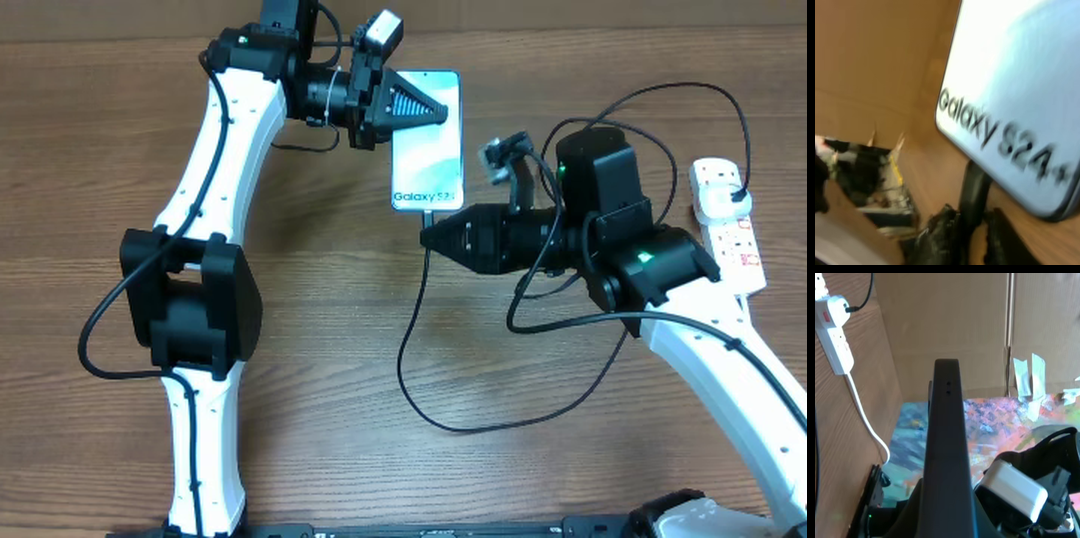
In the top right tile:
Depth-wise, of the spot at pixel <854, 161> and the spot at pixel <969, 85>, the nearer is the spot at pixel <969, 85>.
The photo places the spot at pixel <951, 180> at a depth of 0.58 m.
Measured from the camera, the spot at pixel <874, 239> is 0.33 m away.
